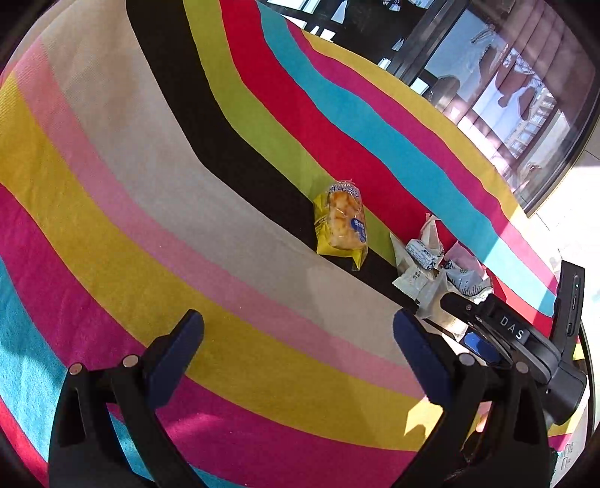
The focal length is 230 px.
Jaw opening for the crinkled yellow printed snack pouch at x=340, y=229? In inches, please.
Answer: 1.6 inches.
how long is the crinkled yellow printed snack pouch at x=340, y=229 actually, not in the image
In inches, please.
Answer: 2.4 inches.
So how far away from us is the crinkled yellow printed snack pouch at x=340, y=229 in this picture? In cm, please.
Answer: 16.9 centimeters.
